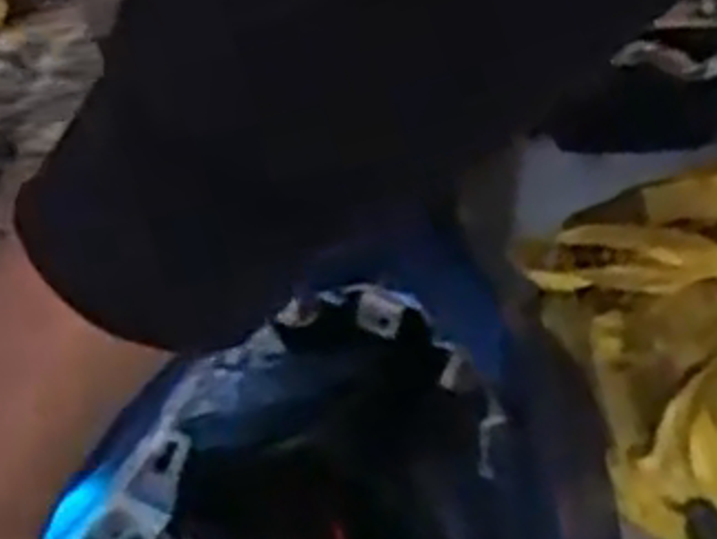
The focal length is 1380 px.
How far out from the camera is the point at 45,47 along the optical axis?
1060 millimetres

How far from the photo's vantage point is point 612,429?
2.571 ft

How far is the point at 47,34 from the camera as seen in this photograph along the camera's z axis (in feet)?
3.51

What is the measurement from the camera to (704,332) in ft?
2.51

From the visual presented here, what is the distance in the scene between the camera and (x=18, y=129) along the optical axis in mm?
1012

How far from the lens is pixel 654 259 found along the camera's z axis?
0.76m

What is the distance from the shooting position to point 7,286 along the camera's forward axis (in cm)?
31.3

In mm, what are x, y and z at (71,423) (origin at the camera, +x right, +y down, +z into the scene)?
(-63, 33, 308)

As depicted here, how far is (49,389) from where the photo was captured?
0.997 feet

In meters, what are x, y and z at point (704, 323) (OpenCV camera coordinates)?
(0.191, 0.029, 0.763)

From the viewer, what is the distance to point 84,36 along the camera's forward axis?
1048 mm
